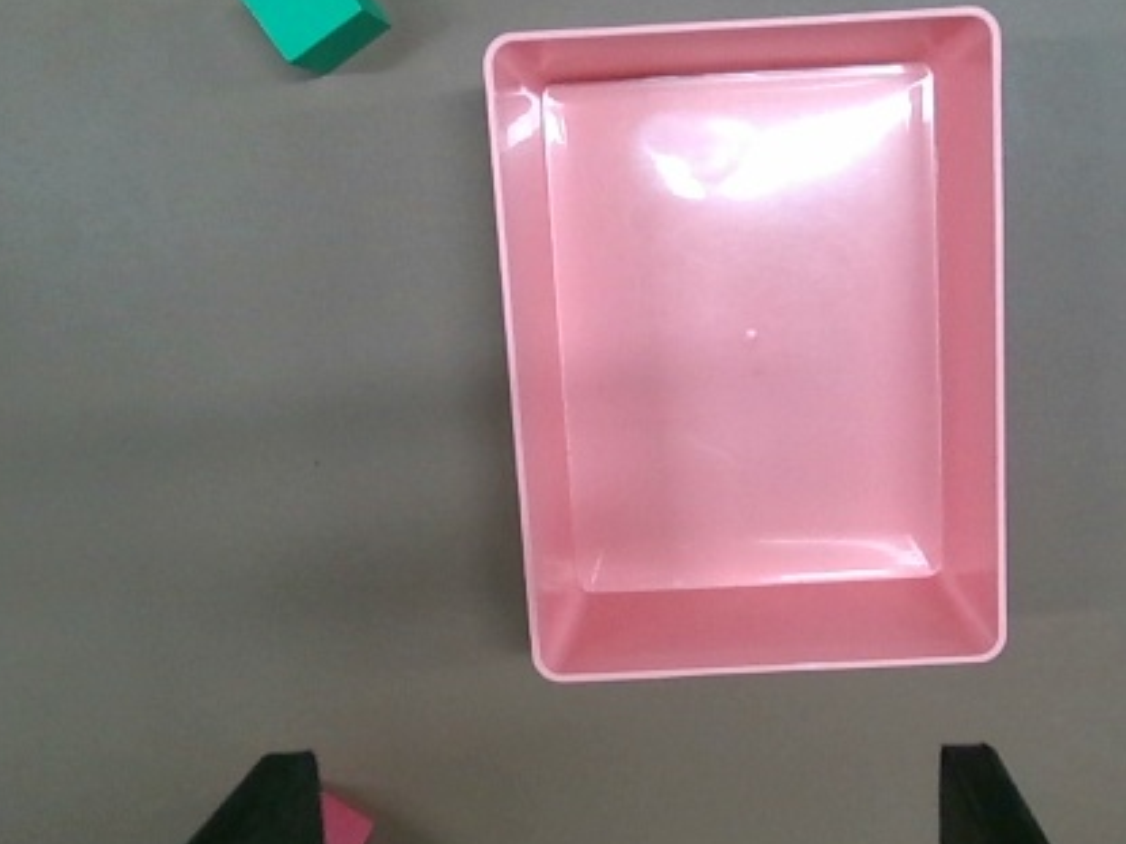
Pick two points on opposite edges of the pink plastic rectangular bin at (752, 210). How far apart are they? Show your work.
Real size ~ 24.4 cm
Opposite edges: (510, 360), (1000, 332)
Size in pixels = sqrt((1000 - 510)**2 + (360 - 332)**2) = 491 px
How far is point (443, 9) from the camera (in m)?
0.582
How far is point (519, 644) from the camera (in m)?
0.642
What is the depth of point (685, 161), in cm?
59.3
